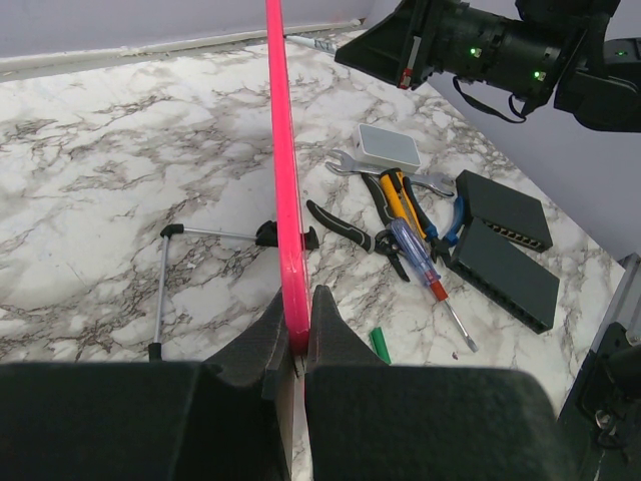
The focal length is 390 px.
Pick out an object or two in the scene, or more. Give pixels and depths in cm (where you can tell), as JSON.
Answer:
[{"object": "wire stand", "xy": [161, 292]}, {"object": "small white box", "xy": [388, 146], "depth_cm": 60.6}]

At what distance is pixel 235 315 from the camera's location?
395mm

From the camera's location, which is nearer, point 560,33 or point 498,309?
point 560,33

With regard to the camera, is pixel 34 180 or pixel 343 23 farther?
pixel 343 23

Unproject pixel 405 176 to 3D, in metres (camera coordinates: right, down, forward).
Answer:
(0.122, -0.103, 0.590)

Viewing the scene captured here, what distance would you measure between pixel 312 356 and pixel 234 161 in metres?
0.452

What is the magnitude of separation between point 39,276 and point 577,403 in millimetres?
621

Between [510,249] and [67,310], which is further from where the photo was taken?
[510,249]

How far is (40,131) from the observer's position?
42.4cm

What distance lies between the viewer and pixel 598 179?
2.349 ft

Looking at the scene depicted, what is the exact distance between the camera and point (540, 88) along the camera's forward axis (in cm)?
34.0

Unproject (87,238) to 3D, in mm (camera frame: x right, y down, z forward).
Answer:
(-231, -6, 380)

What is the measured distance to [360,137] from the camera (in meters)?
0.594

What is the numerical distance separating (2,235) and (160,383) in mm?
424

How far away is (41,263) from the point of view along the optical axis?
0.353 metres

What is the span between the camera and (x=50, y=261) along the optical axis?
0.357 meters

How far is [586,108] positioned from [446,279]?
267mm

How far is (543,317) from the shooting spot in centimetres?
52.7
